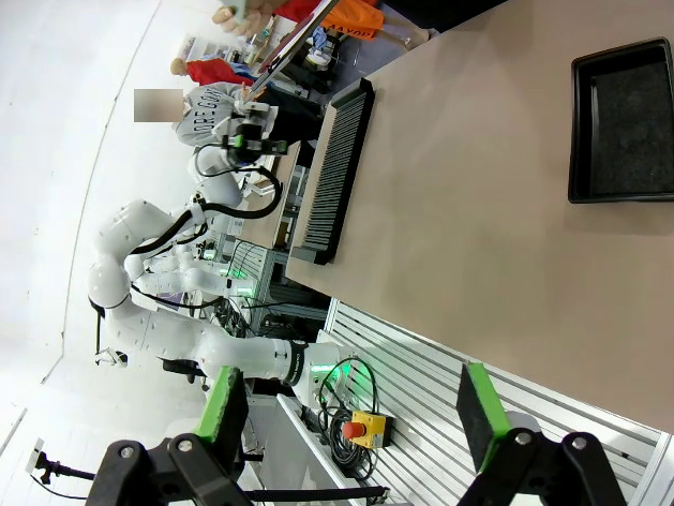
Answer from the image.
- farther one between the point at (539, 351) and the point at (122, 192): point at (122, 192)
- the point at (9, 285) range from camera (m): 3.76
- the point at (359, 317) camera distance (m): 1.04
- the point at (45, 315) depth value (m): 4.07
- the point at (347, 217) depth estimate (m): 0.90
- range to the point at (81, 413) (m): 3.19
